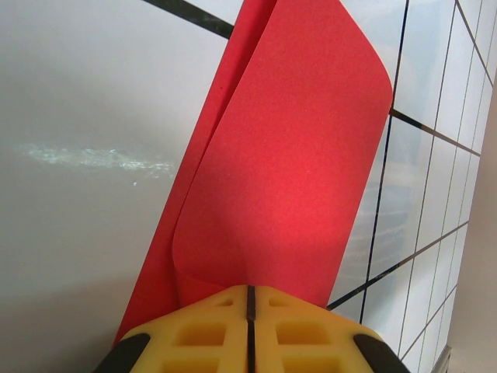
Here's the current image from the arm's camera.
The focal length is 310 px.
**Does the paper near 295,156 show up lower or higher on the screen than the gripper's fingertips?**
Higher.

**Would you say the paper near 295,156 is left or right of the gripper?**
right

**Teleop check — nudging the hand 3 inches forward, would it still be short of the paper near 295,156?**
Nope.

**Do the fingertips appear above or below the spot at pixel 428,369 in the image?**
Above.

